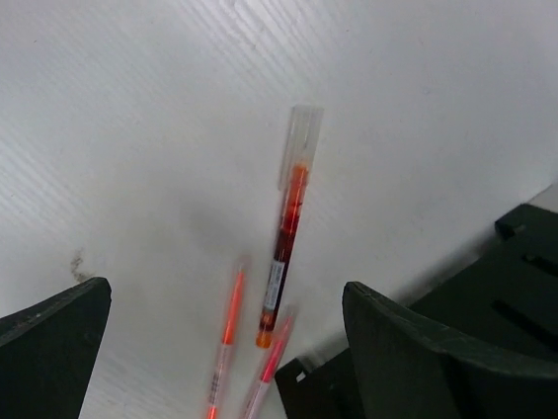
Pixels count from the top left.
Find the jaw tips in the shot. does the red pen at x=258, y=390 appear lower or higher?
lower
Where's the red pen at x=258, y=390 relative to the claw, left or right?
right
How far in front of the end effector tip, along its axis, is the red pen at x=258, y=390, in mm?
5 mm
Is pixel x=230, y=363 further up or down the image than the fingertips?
down
